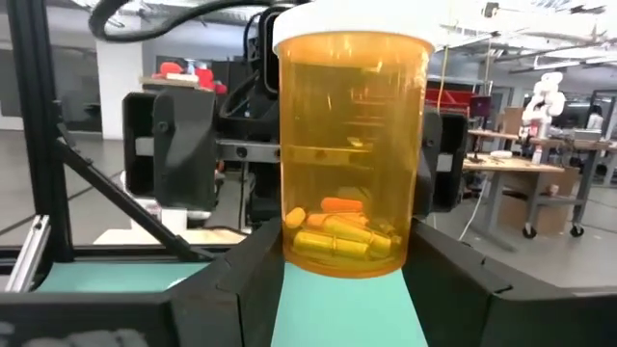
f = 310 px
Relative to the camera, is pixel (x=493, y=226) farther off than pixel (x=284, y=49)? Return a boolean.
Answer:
True
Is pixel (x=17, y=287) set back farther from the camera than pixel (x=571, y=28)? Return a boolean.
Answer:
False
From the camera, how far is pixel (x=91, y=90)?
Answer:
4.44 m
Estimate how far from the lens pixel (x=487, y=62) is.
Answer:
4.84 m
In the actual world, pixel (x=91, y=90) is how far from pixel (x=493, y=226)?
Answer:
5.45 m
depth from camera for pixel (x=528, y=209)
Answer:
3.06 m
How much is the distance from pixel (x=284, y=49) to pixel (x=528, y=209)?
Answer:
3.70 m
